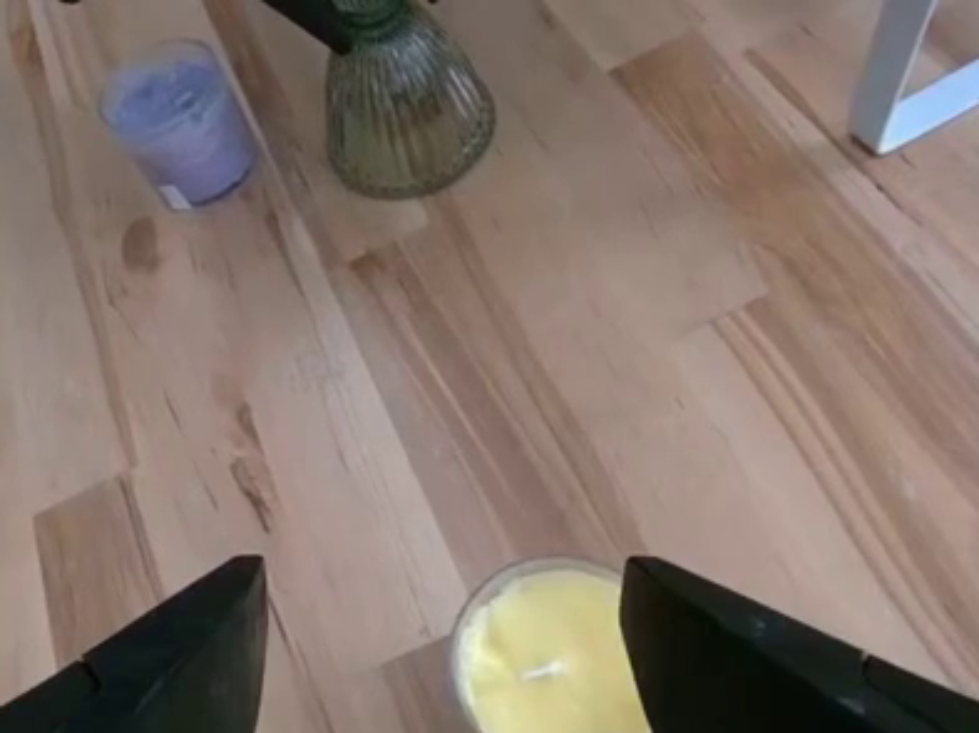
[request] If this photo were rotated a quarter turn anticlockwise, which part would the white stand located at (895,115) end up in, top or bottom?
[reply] top
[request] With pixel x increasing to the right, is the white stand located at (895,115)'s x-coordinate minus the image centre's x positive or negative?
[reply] positive
